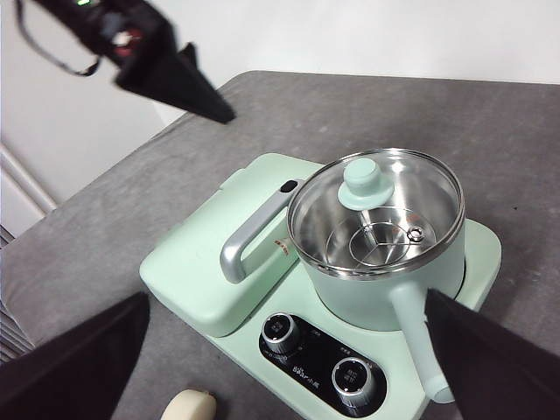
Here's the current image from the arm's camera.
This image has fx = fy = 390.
### What is the remaining forward travel for the fingers to reach the pot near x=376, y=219? Measure in centimeters. A rough figure will do. Leave out the unit.
24

### The gripper must shift which way to line up with the pot, left or right?
right

